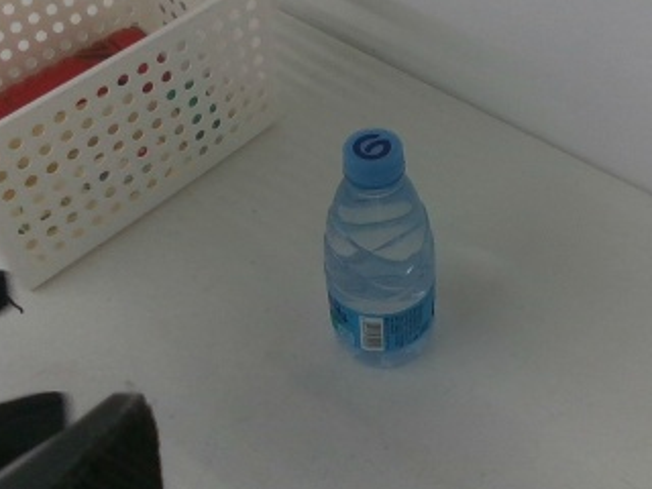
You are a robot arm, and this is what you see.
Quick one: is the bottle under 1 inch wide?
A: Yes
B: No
B

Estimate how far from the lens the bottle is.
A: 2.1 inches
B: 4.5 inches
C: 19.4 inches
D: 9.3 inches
C

